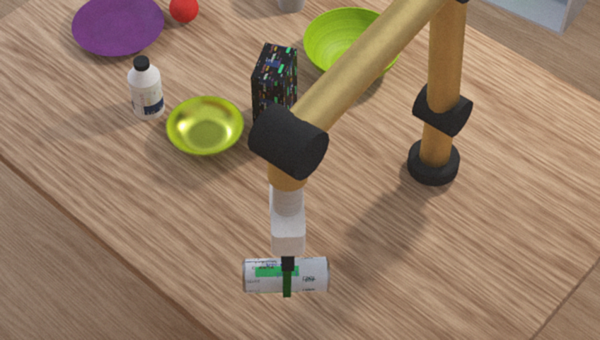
Prompt: Depth reading at point (357, 30)? Use feet. Roughly is fine. Return JSON.
Response: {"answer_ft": 7}

Prompt: Find the distance between the plate at pixel (117, 26) and the camera. Use feet. Roughly is fine. Return JSON.
Response: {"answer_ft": 7}

Prompt: please estimate depth for point (310, 250)
Use feet. Roughly is fine. Return JSON.
Response: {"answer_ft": 6}

Prompt: Depth ordering question: the can at pixel (272, 275) in front of point (60, 217) relative to the camera? Return JSON.
Response: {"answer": true}

Prompt: How far away does point (442, 275) sit from the point where this was shot? Use feet. Roughly is fine. Return JSON.
Response: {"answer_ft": 6}

Prompt: What's the distance between the plate at pixel (117, 26) and the can at pixel (272, 275)? Use feet. Roughly is fine. Return JSON.
Response: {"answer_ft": 3}

Prompt: does the box at pixel (274, 78) exceed 4 ft in distance from the camera
Return JSON.
Response: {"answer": true}

